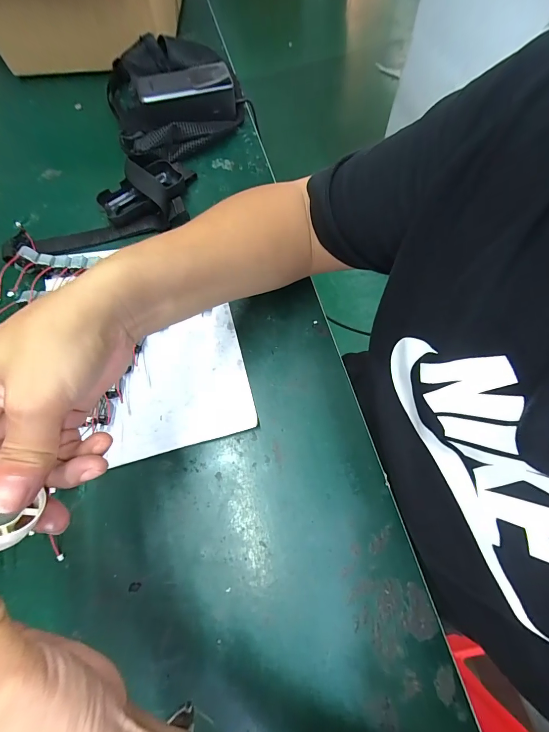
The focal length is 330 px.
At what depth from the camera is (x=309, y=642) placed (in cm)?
27.2

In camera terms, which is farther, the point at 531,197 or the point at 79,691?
the point at 531,197

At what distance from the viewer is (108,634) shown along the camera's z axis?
27.7 centimetres

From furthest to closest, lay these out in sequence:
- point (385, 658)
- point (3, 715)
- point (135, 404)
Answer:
point (135, 404)
point (385, 658)
point (3, 715)

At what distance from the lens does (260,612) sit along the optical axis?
0.279 metres

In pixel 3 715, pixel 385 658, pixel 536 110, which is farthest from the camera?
pixel 385 658

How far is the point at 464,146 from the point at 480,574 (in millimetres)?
270

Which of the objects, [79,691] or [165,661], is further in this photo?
[165,661]

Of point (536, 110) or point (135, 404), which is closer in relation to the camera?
point (536, 110)

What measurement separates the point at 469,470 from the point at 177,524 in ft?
0.824

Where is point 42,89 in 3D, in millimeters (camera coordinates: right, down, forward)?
(-371, -442, 525)

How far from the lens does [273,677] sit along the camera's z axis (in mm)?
264

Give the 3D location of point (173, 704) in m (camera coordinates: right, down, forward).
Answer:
(-0.079, 0.265, 0.257)

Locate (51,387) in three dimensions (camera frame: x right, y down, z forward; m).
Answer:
(-0.109, 0.011, 0.161)

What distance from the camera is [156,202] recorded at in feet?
1.319

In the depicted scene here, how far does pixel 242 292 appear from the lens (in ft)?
1.012

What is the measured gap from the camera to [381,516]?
30.7 centimetres

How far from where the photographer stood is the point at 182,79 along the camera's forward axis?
46.8 cm

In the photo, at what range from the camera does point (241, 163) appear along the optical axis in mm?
466

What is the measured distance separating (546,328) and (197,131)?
47.8cm

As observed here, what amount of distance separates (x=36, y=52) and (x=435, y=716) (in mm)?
935

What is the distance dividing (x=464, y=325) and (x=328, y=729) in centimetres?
32.3

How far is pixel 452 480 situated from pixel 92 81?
28.75 inches
